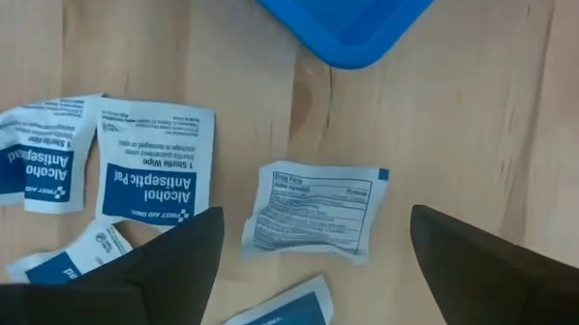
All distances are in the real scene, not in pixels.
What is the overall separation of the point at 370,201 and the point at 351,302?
0.138ft

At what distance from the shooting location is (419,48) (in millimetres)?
117

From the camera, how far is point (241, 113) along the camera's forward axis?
121 mm

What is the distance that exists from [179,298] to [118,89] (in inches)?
3.53

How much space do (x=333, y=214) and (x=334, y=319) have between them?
44 millimetres

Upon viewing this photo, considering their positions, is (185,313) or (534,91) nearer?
(185,313)

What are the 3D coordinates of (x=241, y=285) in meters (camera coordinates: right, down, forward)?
(-0.019, 0.050, 0.127)

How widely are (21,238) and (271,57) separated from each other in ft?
0.418

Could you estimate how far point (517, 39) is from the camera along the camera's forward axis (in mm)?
115

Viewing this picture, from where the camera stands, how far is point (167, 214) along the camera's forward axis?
116 mm

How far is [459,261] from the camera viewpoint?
0.080 m

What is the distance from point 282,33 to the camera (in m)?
0.119

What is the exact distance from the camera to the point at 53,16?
122 millimetres

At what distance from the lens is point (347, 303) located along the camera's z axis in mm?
125

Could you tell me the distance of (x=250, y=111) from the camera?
0.398 ft

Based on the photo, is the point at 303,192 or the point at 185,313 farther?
the point at 303,192

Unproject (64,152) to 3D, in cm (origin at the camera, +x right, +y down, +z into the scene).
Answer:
(-8.5, -0.4, 11.8)

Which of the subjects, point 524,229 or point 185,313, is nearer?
point 185,313

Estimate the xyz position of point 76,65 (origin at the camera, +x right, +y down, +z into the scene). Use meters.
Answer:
(-0.084, -0.038, 0.123)

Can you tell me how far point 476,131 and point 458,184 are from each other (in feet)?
0.070

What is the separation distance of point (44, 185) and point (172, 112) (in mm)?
57
